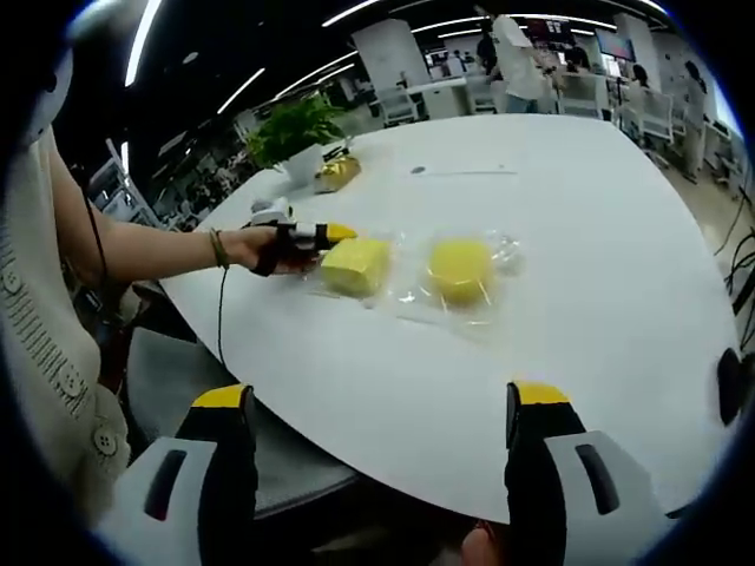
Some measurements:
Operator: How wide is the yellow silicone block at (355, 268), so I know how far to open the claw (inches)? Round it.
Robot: ~4 in
